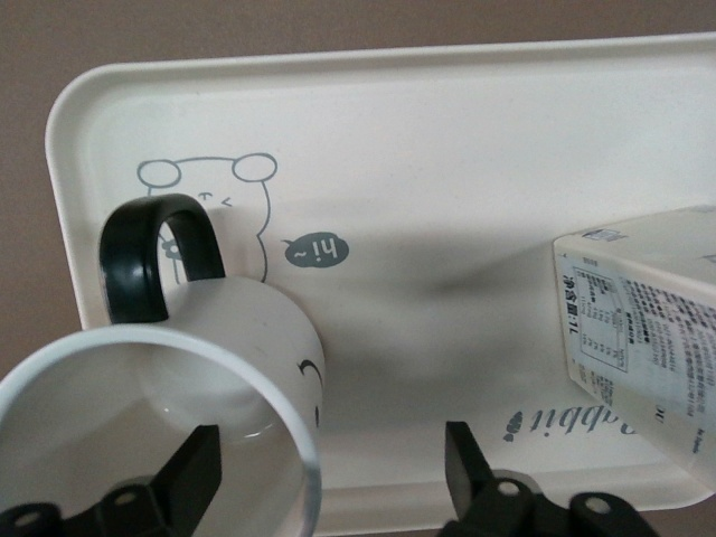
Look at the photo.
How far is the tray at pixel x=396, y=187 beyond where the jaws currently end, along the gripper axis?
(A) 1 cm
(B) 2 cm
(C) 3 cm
C
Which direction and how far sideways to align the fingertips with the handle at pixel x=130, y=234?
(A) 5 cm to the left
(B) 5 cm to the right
A
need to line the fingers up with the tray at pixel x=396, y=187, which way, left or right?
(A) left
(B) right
B
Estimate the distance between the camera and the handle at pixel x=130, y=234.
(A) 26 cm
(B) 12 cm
B
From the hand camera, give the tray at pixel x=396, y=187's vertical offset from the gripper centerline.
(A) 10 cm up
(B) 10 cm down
A
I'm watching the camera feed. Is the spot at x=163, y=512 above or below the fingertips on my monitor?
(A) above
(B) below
B
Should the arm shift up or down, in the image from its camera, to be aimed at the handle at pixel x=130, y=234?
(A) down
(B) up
B
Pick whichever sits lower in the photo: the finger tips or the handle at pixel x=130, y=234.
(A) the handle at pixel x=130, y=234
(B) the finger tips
B
